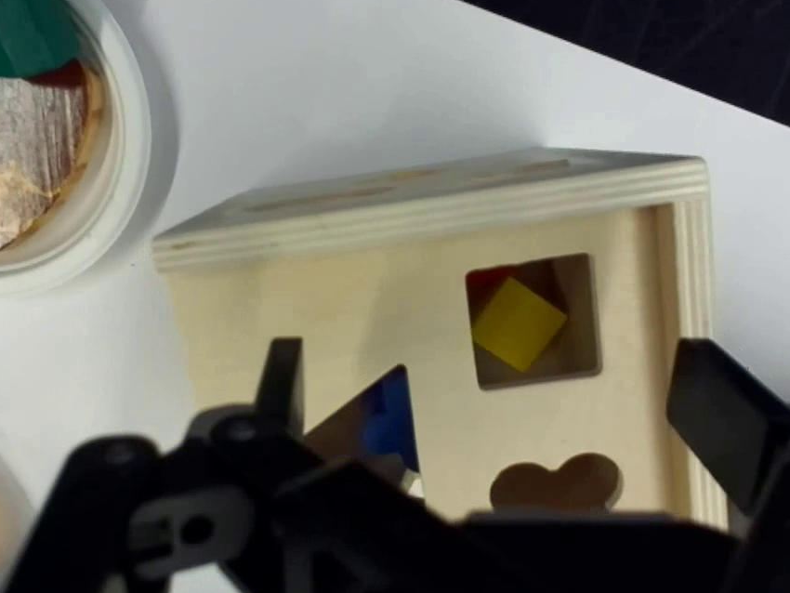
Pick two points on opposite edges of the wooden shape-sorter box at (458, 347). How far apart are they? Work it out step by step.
Real size ≈ 14.0 cm
Endpoints: (187, 363), (709, 333)
Apparent size = √((709 − 187)² + (363 − 333)²) = 523 px
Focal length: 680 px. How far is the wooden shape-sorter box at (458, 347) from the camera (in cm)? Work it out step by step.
Depth = focal length × real size / apparent size = 680 × 14.0 / 523 = 18.2 cm
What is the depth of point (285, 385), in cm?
13.3
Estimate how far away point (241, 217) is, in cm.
18.5
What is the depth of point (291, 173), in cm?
30.7
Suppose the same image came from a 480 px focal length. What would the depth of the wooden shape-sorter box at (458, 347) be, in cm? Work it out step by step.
Depth = focal length × real size / apparent size = 480 × 14.0 / 523 = 12.8 cm
